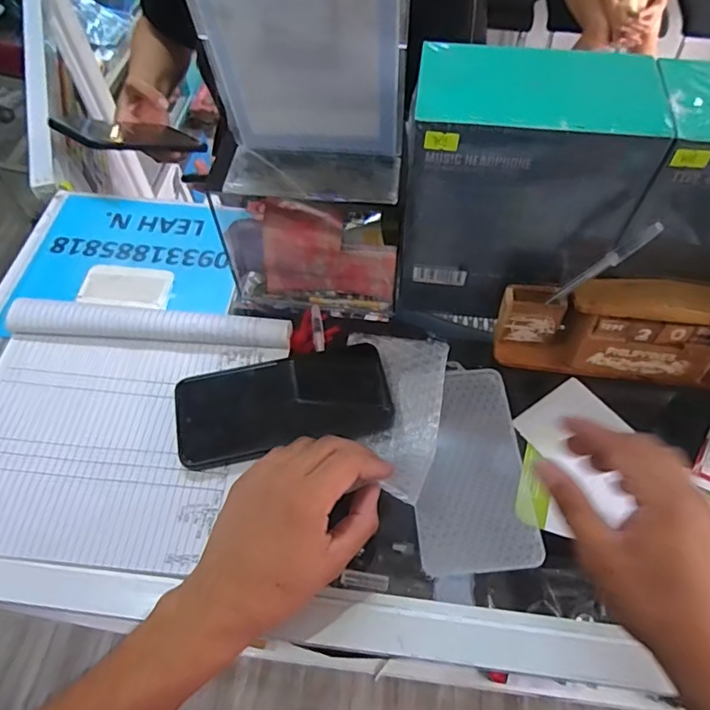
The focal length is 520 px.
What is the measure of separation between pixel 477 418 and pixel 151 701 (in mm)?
297

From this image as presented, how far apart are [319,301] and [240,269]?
3.10 inches

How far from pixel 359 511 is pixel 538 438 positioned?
173 mm

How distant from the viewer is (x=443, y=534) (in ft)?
1.260

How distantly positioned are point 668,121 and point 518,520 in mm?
287

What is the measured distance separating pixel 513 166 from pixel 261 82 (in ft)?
0.588

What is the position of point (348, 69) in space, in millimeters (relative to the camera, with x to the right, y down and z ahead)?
(-3, -184, 347)

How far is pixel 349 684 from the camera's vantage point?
3.833 feet

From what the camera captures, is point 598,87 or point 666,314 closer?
point 598,87

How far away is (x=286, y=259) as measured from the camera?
451mm

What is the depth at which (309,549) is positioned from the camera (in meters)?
0.305

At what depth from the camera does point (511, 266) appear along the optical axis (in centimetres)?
43.1

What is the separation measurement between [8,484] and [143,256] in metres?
0.249

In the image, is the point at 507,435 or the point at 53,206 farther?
the point at 53,206

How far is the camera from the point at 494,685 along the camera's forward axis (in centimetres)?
93.8

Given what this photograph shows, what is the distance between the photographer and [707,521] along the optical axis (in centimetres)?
27.6

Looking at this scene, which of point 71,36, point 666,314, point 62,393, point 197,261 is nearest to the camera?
point 666,314

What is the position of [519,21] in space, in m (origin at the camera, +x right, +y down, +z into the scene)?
(0.597, -1.197, 1.917)

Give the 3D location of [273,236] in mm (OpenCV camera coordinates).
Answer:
(-66, -95, 431)

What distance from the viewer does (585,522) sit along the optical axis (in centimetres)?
30.0

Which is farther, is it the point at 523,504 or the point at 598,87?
the point at 523,504

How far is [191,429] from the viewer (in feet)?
1.353

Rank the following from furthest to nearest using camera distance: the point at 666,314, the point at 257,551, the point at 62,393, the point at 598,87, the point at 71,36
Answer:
the point at 71,36
the point at 62,393
the point at 666,314
the point at 598,87
the point at 257,551
